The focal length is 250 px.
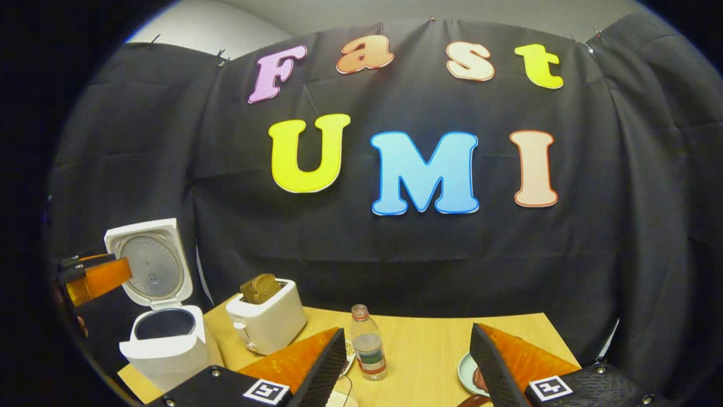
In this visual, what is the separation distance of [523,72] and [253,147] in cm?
113.1

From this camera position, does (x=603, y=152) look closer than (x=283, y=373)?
No

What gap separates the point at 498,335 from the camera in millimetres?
101

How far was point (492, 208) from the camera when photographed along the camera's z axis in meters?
0.712

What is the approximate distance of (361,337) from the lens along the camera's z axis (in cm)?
39.4

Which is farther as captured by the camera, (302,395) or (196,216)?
(196,216)

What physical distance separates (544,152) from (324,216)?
821mm

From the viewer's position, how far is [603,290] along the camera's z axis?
53.3cm

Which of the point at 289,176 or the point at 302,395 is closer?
the point at 302,395

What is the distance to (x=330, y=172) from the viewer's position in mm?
864

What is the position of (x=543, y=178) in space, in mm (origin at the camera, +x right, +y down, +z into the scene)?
(600, -113, 664)

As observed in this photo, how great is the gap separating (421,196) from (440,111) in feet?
1.144

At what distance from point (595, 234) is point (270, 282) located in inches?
42.98

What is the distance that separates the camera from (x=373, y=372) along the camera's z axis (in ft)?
1.304

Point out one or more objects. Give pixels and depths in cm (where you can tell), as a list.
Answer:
- bottle [370, 345]: 39.2 cm
- wooden table [420, 363]: 44.1 cm
- toaster [268, 322]: 51.6 cm
- white rice cooker [162, 338]

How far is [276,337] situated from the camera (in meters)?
0.530

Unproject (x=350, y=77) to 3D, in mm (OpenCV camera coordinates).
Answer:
(-68, -573, 872)

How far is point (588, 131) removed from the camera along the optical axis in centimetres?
60.3
